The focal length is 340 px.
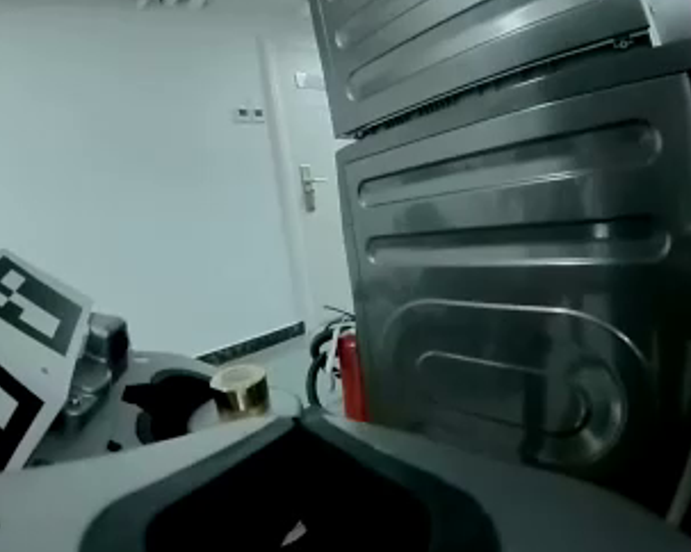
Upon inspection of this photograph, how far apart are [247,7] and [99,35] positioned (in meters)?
1.016

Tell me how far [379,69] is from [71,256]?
5.454 ft

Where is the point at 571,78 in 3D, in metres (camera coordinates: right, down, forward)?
(0.232, -0.192, 0.289)

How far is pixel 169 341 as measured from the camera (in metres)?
1.709

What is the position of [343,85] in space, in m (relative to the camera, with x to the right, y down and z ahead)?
(0.002, -0.303, 0.504)

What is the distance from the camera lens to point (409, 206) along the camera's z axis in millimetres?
472

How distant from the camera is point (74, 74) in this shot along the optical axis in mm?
1264

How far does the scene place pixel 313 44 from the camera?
222.9 centimetres

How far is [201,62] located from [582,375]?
2238 mm

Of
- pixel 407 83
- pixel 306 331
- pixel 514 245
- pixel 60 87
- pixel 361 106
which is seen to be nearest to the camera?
pixel 514 245

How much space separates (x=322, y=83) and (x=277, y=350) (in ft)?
6.271

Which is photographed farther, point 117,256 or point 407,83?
point 117,256

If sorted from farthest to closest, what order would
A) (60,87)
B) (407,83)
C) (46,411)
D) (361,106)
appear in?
(60,87)
(361,106)
(407,83)
(46,411)

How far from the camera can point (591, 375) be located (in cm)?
33.9

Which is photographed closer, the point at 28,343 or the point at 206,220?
the point at 28,343

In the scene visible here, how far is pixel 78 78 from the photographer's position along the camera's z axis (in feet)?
4.207

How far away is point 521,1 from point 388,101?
214mm

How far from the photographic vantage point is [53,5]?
3.646 feet

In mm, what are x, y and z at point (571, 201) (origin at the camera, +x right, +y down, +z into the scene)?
(233, -72, 323)

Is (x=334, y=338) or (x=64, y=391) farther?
(x=334, y=338)

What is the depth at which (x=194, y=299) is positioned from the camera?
5.903ft

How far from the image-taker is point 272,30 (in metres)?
2.009

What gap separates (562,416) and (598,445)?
0.056m
